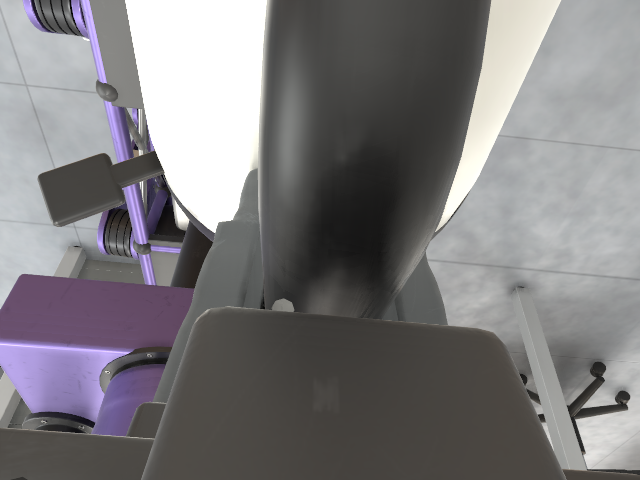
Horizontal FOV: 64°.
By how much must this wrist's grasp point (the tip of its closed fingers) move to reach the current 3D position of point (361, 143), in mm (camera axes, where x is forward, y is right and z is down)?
(-118, 4, 5)

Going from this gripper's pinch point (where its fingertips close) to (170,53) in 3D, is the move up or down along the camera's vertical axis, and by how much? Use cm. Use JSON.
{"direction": "up", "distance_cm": 3.7}

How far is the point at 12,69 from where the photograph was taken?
1252 millimetres

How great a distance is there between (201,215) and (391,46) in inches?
6.88

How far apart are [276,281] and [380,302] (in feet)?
0.050

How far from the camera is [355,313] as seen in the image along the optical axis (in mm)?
73

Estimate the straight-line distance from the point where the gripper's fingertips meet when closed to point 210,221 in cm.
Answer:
6.1

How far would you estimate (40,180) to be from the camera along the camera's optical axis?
0.692 feet

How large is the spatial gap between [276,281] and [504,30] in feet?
0.300

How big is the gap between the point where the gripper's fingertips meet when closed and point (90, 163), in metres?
0.108

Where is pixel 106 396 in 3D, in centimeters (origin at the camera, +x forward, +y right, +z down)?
(46.4, -19.2, 14.1)

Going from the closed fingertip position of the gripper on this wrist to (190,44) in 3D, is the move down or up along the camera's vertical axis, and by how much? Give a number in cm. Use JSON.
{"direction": "up", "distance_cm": 3.6}

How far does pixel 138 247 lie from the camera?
842mm

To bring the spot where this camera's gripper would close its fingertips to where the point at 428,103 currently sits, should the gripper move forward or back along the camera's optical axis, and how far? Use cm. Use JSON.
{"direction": "back", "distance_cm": 11.9}

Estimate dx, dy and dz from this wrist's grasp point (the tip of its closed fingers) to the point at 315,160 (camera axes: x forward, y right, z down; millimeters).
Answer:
(-117, 0, 6)

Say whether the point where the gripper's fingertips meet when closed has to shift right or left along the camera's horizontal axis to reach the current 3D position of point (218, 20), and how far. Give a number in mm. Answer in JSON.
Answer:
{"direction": "left", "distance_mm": 23}

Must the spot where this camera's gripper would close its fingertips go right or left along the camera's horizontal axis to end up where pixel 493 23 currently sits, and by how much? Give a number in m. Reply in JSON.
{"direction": "right", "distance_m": 0.041}

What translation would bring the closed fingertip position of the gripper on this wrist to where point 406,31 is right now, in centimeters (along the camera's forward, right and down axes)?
(-12.2, 0.8, -0.4)

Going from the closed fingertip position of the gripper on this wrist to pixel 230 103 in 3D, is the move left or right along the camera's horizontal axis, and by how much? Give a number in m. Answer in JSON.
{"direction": "left", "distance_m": 0.024}

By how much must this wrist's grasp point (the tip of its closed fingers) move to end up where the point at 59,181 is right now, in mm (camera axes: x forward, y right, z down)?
(43, -106, -10)
